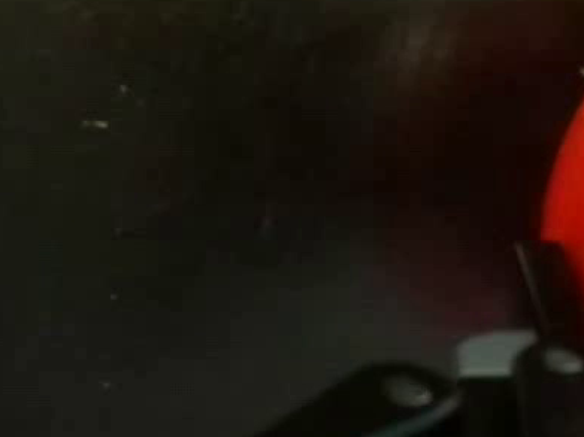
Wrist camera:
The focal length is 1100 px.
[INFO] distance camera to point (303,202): 234 millimetres
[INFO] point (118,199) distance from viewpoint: 232 millimetres
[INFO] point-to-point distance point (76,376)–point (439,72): 101 millimetres
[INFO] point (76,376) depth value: 238 millimetres
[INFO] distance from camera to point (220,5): 226 millimetres
